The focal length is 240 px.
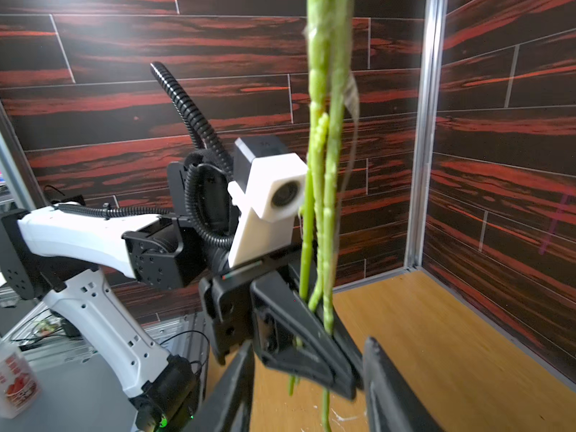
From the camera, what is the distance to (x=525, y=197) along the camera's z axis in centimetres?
48.4

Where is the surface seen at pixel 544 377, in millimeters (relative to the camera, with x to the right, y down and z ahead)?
(532, 313, 467)

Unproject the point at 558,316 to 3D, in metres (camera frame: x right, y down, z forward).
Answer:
(0.558, 0.194, 0.463)

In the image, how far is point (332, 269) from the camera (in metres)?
0.122

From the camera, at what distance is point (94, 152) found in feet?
1.870

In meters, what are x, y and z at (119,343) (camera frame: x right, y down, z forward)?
(-0.251, 0.179, 0.382)

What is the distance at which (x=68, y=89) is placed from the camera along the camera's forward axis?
0.523 m

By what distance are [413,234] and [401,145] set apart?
0.299 meters

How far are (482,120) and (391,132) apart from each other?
230 millimetres

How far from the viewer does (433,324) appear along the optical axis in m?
0.626

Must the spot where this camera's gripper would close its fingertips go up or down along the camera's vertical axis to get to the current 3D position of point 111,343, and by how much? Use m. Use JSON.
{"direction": "down", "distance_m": 0.127}

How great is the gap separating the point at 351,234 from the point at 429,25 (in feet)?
1.945

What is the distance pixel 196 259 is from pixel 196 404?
1.347ft

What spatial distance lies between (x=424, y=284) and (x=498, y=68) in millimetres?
577

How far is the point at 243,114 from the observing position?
612mm

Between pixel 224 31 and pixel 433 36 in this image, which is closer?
pixel 224 31

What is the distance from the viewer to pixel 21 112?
0.520m

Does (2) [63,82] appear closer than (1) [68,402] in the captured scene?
Yes

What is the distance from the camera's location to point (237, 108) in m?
0.605

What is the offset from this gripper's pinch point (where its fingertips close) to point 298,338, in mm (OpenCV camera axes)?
(0, 23, 58)

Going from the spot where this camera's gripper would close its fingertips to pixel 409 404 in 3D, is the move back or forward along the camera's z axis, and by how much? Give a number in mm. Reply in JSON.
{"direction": "back", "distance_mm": 33}

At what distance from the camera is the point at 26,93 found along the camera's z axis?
0.511 meters

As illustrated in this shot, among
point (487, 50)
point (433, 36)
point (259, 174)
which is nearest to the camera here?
point (259, 174)

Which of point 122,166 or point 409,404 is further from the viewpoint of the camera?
point 122,166

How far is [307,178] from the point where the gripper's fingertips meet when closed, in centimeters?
6.4

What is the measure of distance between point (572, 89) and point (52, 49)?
37.82 inches

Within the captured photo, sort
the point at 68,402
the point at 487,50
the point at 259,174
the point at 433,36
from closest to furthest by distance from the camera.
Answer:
the point at 259,174 → the point at 487,50 → the point at 68,402 → the point at 433,36
